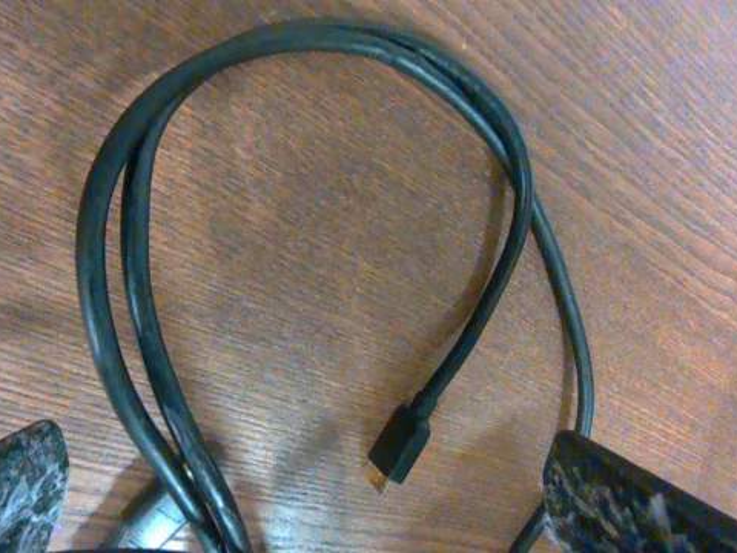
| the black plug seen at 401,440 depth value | 16.5 cm |
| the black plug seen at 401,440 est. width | 1.4 cm |
